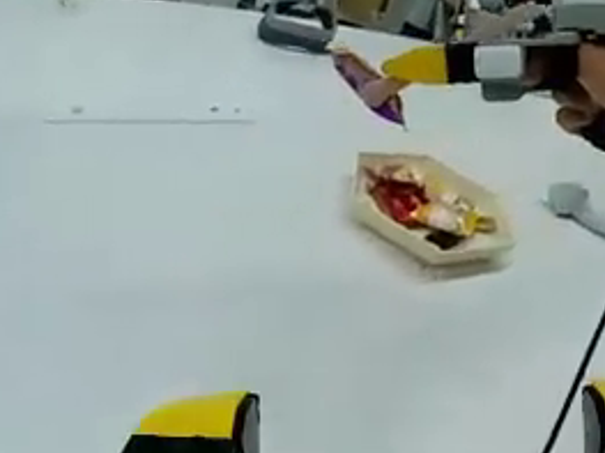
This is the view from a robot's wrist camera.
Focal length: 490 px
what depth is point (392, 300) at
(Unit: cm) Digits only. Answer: 44.4
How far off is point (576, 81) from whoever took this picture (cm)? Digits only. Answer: 26.7
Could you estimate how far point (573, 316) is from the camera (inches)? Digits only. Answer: 18.9
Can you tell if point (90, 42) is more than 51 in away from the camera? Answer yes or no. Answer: no
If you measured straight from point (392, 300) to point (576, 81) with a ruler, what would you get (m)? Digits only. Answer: 0.256
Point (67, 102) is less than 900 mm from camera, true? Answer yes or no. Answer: yes
